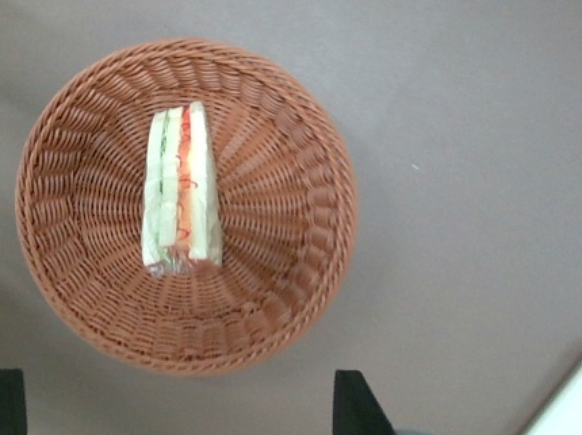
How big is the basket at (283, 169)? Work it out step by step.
Real span ≈ 29.2 cm
Edge pixels: (16, 206), (356, 206)
Apparent span = 356 - 16 = 340 px
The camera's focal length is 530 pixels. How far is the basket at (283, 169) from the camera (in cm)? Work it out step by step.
Distance from the camera = focal length · real span / apparent span = 530 · 29.2 / 340 = 45.5 cm
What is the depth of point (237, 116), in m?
0.467
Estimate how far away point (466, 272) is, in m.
0.499
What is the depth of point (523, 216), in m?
0.484
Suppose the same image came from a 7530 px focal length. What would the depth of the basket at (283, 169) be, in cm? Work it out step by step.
Distance from the camera = focal length · real span / apparent span = 7530 · 29.2 / 340 = 646.7 cm
